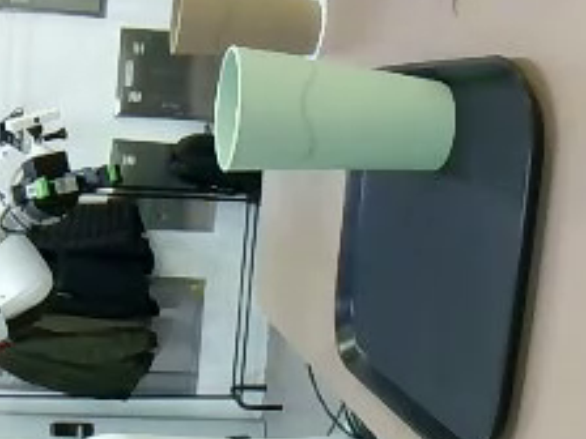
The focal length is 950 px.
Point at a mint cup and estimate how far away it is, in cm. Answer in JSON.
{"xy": [294, 113], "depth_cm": 60.5}
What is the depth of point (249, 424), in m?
4.67
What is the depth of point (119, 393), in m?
4.48
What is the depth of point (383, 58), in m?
0.80
